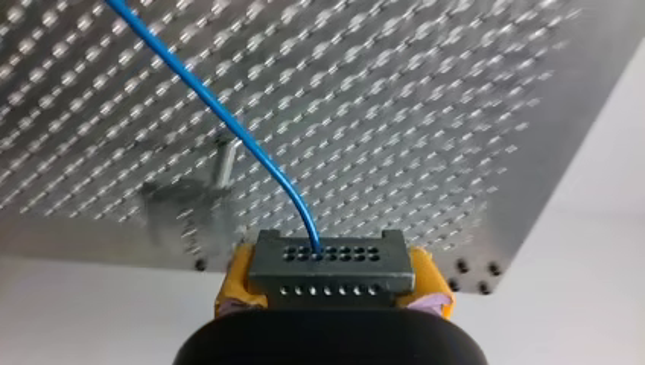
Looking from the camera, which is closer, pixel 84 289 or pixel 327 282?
pixel 327 282

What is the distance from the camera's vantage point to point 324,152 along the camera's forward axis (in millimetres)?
337

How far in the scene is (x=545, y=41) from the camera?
0.277 m

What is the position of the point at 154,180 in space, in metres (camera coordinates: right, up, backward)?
(-0.132, 0.012, -0.358)

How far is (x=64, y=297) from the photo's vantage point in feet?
1.555

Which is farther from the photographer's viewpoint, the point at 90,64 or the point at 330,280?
the point at 90,64

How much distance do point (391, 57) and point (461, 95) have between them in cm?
5.6

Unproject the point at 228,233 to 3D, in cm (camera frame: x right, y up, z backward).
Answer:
(-8.3, -3.3, -39.9)

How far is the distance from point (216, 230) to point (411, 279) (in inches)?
12.00

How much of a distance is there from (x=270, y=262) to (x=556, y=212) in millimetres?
512

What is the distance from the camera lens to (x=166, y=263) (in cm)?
42.9

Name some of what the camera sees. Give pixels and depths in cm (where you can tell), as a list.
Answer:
- thin upright post [224,166]: 34.7 cm
- dark multi-hole connector [330,263]: 11.9 cm
- blue cable [221,114]

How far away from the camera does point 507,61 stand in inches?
11.26

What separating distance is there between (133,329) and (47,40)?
12.90 inches

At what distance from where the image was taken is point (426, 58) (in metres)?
0.286

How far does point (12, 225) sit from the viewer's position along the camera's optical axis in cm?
39.7

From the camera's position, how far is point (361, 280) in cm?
11.6

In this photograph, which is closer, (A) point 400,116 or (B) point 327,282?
(B) point 327,282
